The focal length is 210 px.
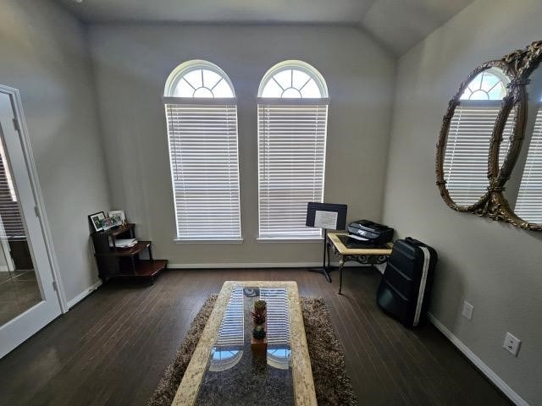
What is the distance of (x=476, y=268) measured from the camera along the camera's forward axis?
1524 millimetres

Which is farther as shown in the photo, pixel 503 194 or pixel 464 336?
pixel 464 336

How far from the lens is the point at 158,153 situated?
261 centimetres

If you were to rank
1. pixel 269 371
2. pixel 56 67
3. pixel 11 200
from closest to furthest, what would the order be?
pixel 269 371 → pixel 11 200 → pixel 56 67

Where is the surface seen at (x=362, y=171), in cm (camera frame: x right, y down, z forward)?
(120, -42, 270)

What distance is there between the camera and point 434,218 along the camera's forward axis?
190 cm

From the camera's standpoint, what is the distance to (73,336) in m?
1.83

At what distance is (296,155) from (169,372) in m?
2.44

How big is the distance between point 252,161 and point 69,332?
8.11 feet

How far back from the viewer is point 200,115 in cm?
257

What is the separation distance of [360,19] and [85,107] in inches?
128

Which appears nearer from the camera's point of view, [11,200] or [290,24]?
[11,200]

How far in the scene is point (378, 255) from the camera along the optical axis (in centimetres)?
221

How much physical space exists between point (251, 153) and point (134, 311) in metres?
2.17

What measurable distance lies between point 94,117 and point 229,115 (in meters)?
1.60

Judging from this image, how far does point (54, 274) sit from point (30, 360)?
72cm

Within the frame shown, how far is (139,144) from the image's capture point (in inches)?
102

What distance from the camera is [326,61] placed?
2.45m

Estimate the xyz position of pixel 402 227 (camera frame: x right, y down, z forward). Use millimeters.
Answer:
(1521, 289, 2373)

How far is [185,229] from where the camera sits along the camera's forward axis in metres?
2.86

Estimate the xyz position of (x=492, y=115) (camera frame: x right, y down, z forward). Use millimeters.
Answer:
(1512, -598, 1402)

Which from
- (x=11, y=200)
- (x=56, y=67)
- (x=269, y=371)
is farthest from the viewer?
(x=56, y=67)
